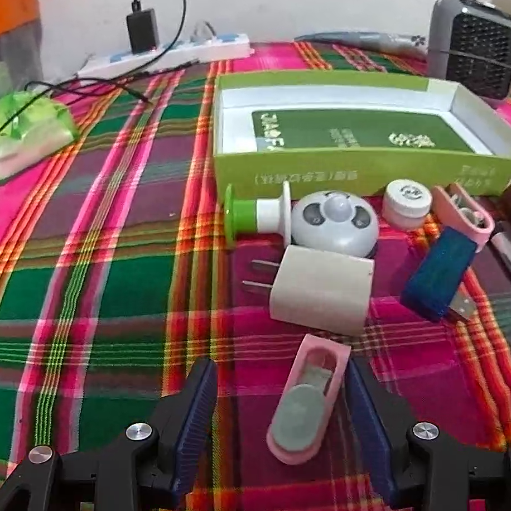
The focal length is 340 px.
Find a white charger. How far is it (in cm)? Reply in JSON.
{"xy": [321, 288], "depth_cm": 13.5}
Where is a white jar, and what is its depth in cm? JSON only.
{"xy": [408, 200], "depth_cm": 17.3}
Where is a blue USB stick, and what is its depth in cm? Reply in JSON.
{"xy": [429, 293], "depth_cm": 14.1}
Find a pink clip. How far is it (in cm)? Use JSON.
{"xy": [299, 422], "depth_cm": 10.0}
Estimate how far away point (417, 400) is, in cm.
12.4
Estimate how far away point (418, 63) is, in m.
0.437
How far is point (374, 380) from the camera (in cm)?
10.0
